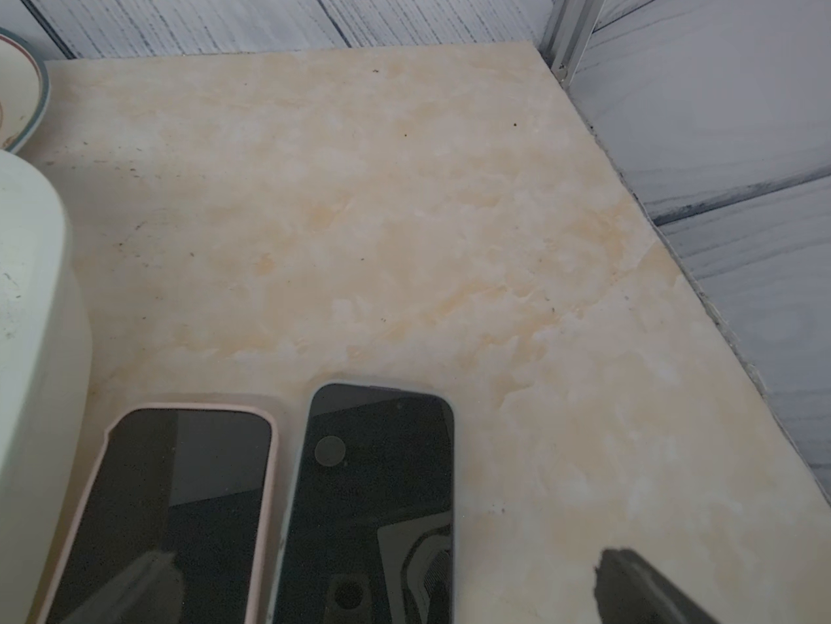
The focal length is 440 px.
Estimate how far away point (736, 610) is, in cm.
18.7
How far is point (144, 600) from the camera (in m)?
0.079
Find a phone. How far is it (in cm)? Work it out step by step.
Pixel: (361, 611)
Endpoints: (286, 528), (452, 534)
Apparent size = √((452 - 286)² + (534 - 528)²) = 166 px
True size ≈ 6.9 cm
Depth = focal length × true size / apparent size = 440 × 6.9 / 166 = 18.3 cm
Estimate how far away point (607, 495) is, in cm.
20.6
